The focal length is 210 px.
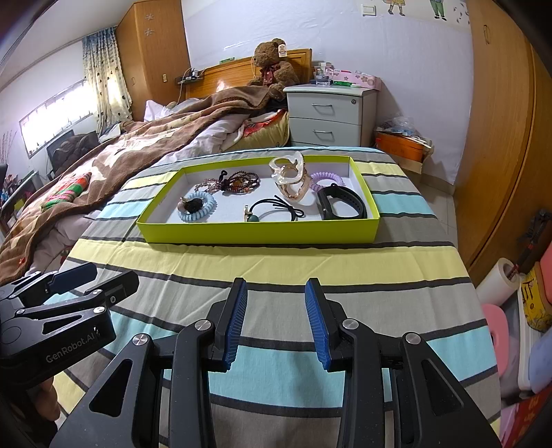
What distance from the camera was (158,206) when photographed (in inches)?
10.59

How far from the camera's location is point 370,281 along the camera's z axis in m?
0.175

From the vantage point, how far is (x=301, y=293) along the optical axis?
176 millimetres

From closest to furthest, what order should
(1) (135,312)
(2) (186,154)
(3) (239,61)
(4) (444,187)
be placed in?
(1) (135,312) → (2) (186,154) → (4) (444,187) → (3) (239,61)

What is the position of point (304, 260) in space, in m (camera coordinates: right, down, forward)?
(0.029, 0.027, 0.203)

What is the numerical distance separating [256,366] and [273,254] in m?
0.110

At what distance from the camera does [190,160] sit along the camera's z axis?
1.449ft

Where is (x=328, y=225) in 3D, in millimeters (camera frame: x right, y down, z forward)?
(50, -6, 194)

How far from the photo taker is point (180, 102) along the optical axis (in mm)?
1794

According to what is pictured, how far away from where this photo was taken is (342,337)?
7.4 centimetres

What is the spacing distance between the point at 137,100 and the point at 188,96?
2.196 ft

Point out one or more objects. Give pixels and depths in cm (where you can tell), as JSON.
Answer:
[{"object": "black rubbery band", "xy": [339, 205]}, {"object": "thin black elastic", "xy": [276, 208], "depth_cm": 26.4}, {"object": "shallow lime-green cardboard tray", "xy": [255, 232], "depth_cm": 21.0}]

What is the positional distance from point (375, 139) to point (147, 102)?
2.045 meters

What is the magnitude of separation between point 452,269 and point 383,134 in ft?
3.541

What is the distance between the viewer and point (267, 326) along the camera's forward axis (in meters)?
0.157

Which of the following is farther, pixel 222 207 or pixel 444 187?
pixel 444 187

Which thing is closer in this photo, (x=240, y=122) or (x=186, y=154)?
(x=186, y=154)

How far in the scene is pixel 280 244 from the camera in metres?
0.220
